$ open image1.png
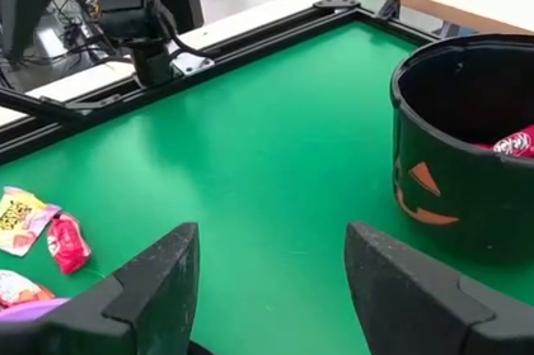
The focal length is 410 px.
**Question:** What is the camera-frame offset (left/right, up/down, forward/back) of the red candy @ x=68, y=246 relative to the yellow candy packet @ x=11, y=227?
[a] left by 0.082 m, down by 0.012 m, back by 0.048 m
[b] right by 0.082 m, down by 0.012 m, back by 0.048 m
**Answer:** [b]

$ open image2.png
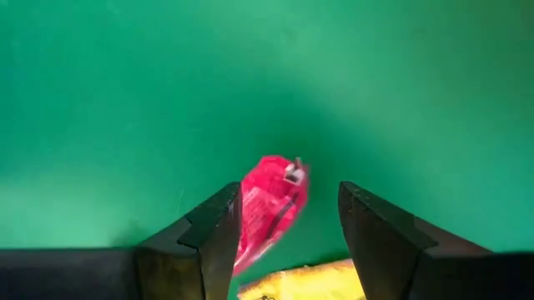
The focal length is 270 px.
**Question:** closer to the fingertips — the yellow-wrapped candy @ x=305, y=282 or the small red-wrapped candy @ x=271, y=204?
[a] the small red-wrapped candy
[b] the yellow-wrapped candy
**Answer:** [a]

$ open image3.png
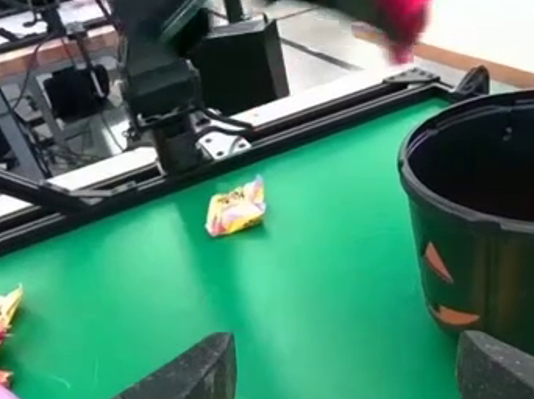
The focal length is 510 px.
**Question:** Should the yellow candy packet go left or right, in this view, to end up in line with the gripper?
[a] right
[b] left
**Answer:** [a]

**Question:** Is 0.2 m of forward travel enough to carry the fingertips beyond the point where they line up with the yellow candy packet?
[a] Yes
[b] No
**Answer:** [b]

